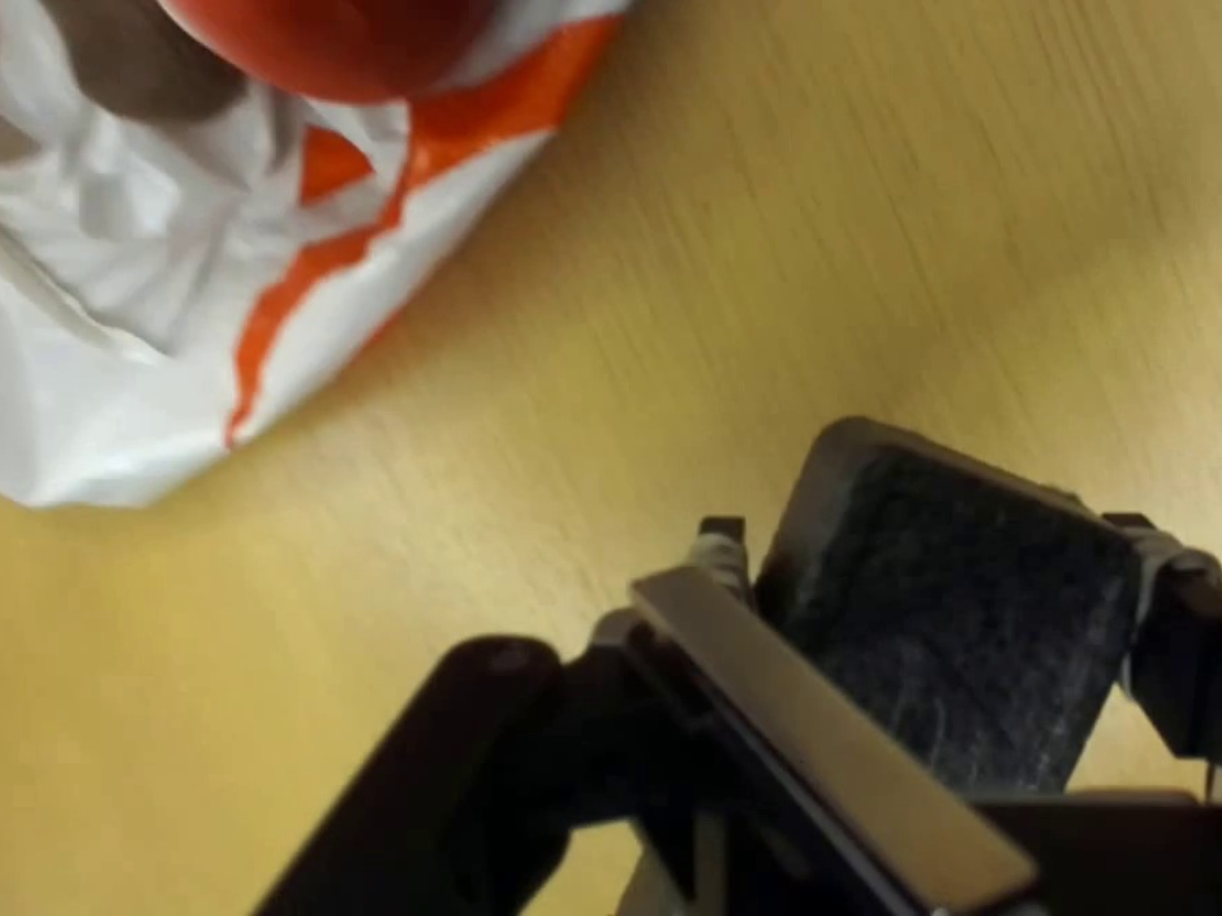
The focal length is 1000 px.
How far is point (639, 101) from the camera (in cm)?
27.7
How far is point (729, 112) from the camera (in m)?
0.271
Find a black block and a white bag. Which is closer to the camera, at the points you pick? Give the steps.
Black block: pixel (967, 602), depth ≈ 13.9 cm
White bag: pixel (12, 363), depth ≈ 31.7 cm
Comparison: 13.9 < 31.7
Answer: black block
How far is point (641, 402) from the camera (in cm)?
29.7
